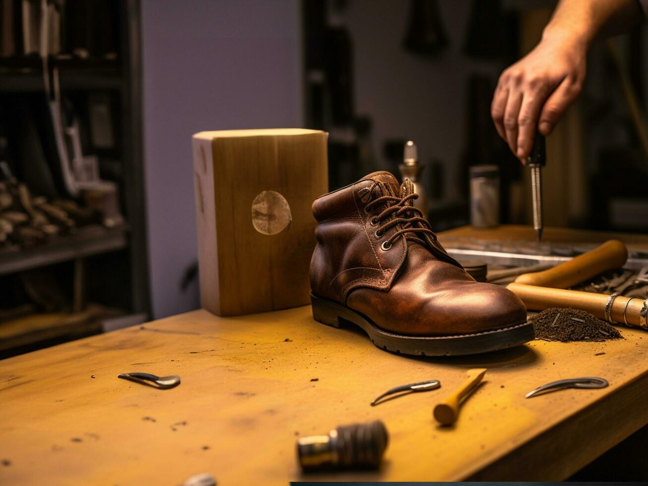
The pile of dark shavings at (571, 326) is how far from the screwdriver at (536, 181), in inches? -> That's roughly 14.0 in.
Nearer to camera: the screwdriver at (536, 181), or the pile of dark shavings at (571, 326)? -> That would be the pile of dark shavings.
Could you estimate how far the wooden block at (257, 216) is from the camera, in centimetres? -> Around 132.2 cm.
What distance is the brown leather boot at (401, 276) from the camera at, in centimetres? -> Estimated at 115.7 cm.
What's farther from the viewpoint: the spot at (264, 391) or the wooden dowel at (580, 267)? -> The wooden dowel at (580, 267), it's more distant.
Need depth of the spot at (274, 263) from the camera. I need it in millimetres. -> Approximately 1341 mm.
